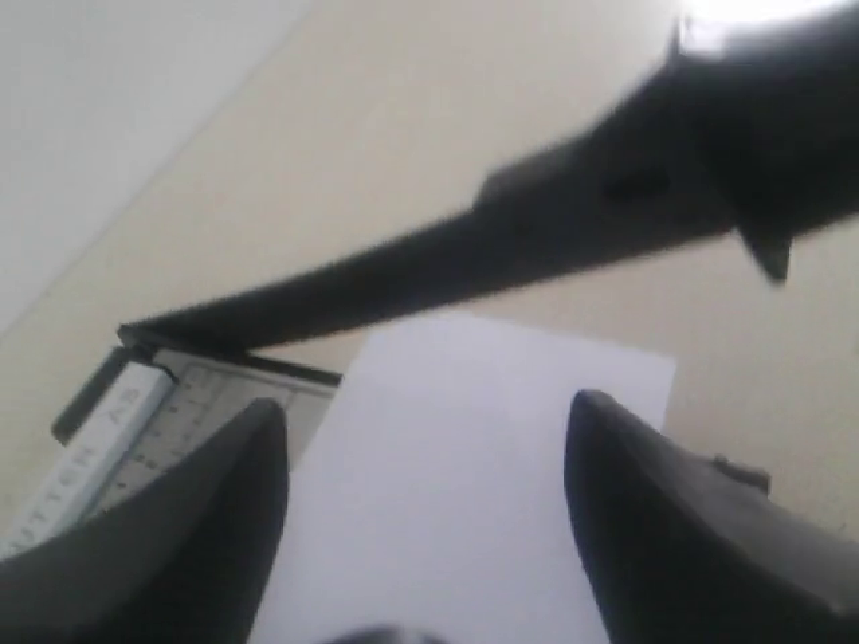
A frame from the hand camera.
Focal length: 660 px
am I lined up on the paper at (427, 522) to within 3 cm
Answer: nope
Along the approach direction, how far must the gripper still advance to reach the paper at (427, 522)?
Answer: 6.1 cm
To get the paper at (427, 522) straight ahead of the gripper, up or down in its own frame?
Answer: down
